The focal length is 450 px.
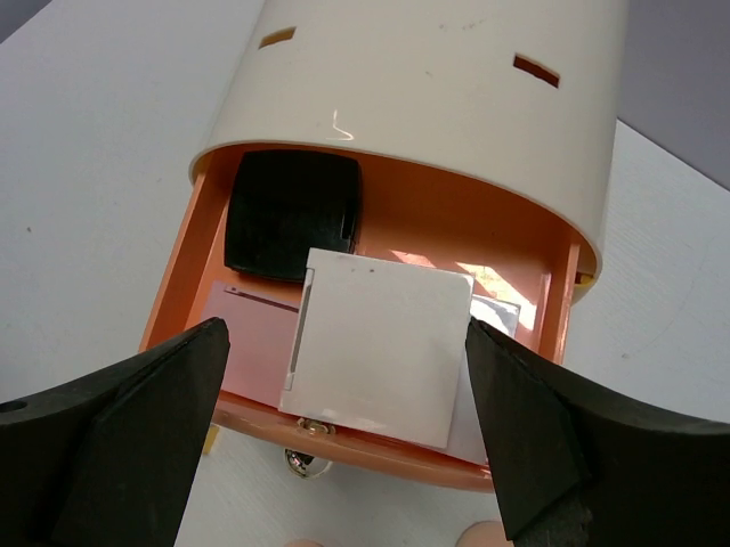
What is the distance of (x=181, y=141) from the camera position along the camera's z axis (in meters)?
0.487

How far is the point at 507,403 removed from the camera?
11.0 cm

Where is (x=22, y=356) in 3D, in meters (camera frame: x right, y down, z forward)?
(-0.344, 0.076, 0.442)

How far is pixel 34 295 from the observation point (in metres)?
0.459

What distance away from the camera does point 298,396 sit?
0.172 metres

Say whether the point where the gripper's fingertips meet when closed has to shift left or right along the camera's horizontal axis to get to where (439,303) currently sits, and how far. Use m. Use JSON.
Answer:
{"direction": "right", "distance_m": 0.036}

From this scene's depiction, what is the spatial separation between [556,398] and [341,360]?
0.102 metres

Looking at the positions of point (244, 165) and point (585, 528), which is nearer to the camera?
point (585, 528)

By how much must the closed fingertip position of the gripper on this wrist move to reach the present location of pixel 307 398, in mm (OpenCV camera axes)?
(-16, 29, 22)

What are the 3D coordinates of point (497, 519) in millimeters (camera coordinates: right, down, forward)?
(105, 189, 351)

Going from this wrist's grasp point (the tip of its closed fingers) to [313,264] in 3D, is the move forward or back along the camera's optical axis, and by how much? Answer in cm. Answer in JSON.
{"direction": "forward", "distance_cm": 3.8}

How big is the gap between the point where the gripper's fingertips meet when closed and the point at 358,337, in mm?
28

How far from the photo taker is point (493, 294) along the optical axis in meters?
0.216

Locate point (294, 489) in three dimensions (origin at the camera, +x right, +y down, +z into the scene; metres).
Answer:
(-0.060, 0.178, 0.377)

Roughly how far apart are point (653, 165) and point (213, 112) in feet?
1.478

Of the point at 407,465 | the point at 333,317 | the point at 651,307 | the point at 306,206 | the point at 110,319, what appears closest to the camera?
the point at 407,465

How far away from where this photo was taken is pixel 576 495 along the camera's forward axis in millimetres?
75

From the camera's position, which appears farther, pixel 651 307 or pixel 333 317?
pixel 651 307

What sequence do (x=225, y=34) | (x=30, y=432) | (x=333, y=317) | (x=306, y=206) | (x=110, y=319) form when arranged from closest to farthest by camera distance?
(x=30, y=432)
(x=333, y=317)
(x=306, y=206)
(x=110, y=319)
(x=225, y=34)

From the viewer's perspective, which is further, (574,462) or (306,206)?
(306,206)

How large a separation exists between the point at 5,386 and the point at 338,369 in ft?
1.439

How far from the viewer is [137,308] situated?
44.0 cm

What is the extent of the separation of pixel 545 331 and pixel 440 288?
0.204 ft

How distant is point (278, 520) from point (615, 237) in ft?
1.254

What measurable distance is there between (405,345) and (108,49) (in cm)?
57.8

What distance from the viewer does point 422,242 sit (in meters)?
0.229

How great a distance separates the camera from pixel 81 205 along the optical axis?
0.482 metres
